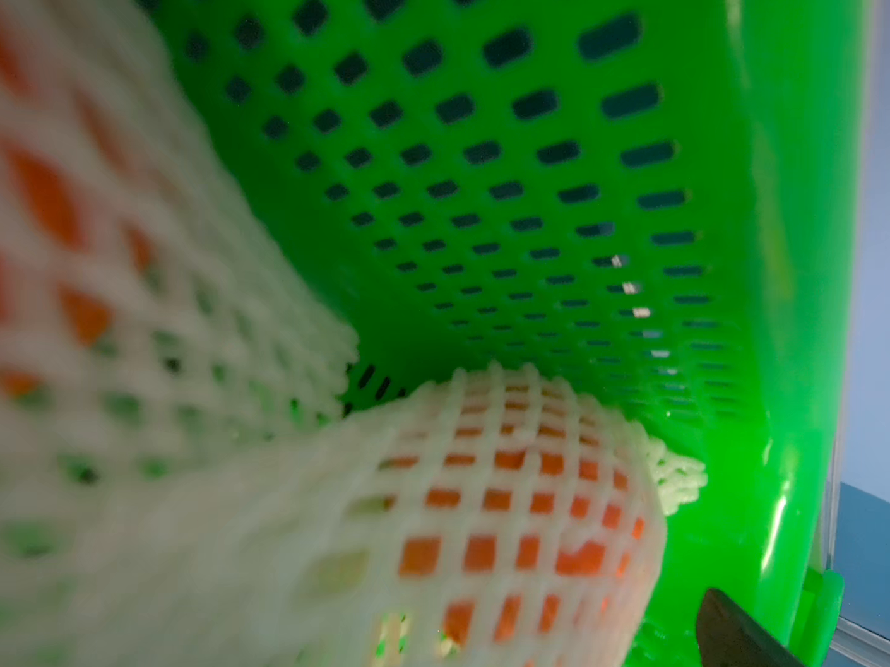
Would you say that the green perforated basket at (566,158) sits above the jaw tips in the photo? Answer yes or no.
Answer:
yes
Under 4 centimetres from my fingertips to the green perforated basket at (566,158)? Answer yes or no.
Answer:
no
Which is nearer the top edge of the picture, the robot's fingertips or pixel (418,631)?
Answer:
the robot's fingertips
